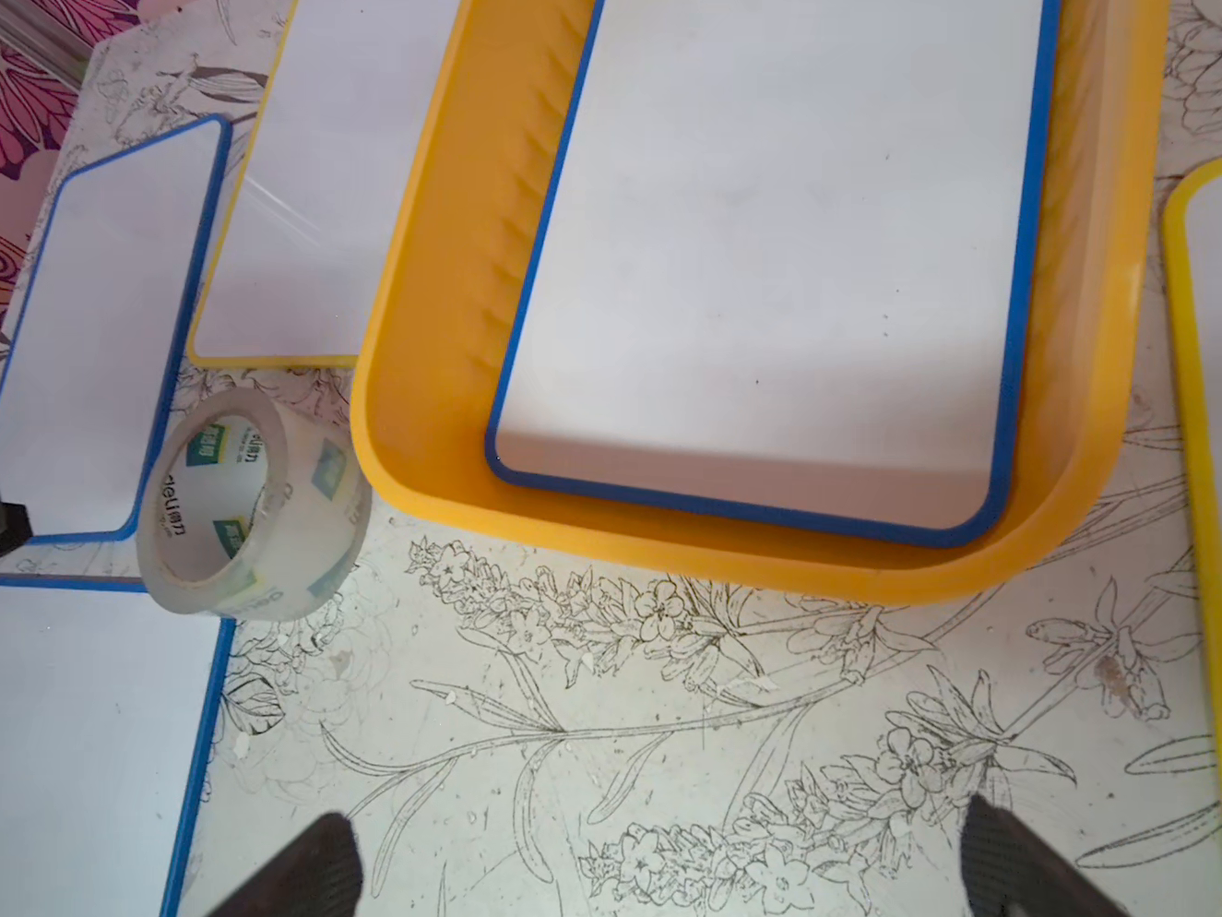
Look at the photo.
Question: Is the tape roll @ [216, 513]'s width under 0.2 m?
A) Yes
B) No
Answer: A

Question: How long would a straight line from the blue-framed whiteboard @ [769, 339] to the tape roll @ [216, 513] be?
A) 0.158 m
B) 0.303 m
C) 0.082 m
D) 0.582 m
Answer: B

Question: Which is more close to camera, the tape roll @ [216, 513] or the blue-framed whiteboard @ [769, 339]?
A) the blue-framed whiteboard
B) the tape roll
Answer: A

